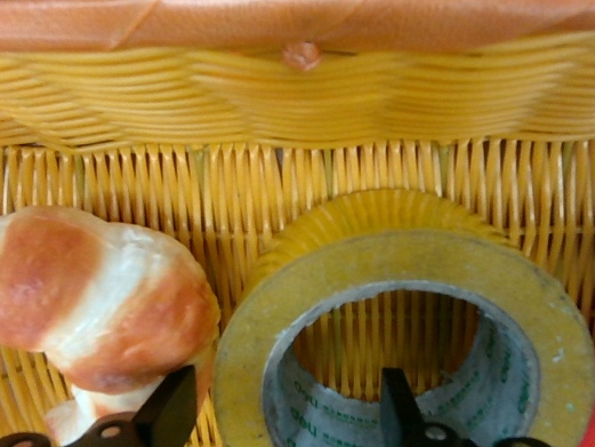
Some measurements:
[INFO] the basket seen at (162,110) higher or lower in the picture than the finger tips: higher
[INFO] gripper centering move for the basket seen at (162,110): left 1.3 inches and up 4.0 inches
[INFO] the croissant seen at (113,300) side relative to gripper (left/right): left
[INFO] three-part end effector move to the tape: right 0.3 inches, down 0.3 inches and back 0.5 inches
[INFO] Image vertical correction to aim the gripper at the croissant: up
